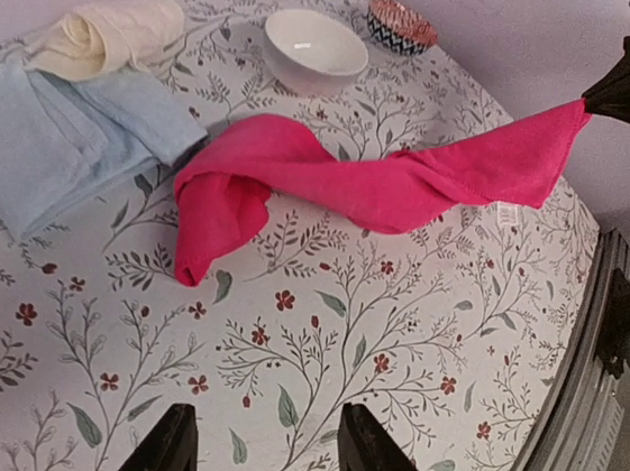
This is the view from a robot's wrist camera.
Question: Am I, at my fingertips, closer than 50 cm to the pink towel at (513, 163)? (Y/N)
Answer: Y

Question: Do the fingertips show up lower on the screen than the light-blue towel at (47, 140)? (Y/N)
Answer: Y

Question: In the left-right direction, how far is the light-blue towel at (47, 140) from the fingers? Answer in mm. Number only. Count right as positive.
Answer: -183

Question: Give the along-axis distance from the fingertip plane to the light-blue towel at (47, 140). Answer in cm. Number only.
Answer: 21.9

